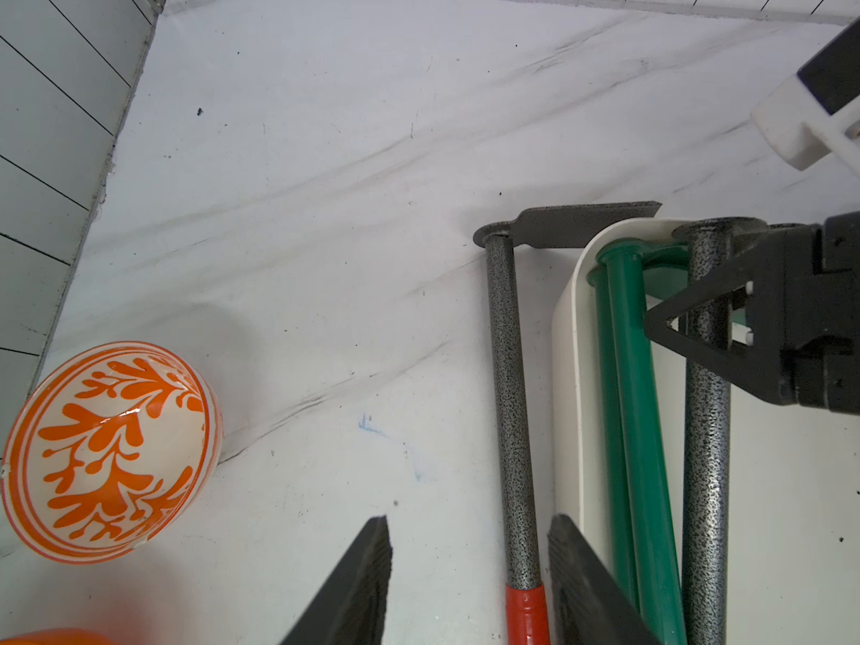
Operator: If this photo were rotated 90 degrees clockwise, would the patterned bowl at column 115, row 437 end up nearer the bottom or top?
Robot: Top.
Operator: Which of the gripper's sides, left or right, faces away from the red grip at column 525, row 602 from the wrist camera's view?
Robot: Left.
